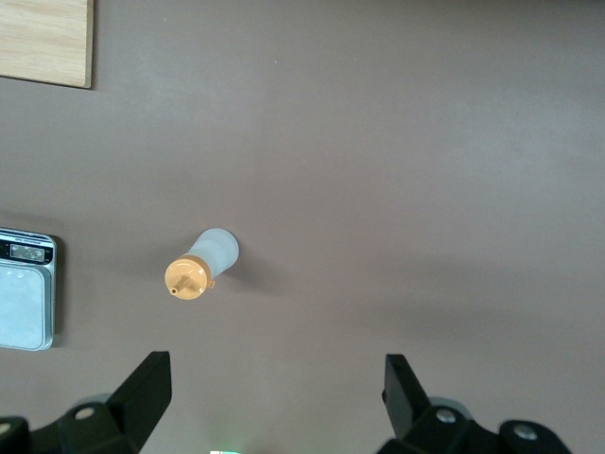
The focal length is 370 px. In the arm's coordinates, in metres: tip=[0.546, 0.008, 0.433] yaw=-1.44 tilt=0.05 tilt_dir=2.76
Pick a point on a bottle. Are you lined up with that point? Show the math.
Bottle: pixel (203, 266)
Spot straight below the gripper: (302, 222)
Gap right in the picture ≈ -0.118 m
Gap up in the picture ≈ -0.032 m
Picture right, in the arm's axes = (cos(yaw), sin(yaw)) = (cos(-1.44), sin(-1.44)) = (0.130, -0.991)
Picture up, in the arm's axes = (-sin(yaw), cos(yaw)) = (0.991, 0.130)
Move = gap right × picture right + gap up × picture up = -0.118 × (0.130, -0.991) + (-0.032) × (0.991, 0.130) = (-0.047, 0.113) m
New position = tip + move = (0.546, 0.008) + (-0.047, 0.113) = (0.499, 0.121) m
Length of the move = √((-0.047)² + 0.113²) = 0.122 m
Lined up (within 0.02 m)? 0.122 ≥ 0.02, so no
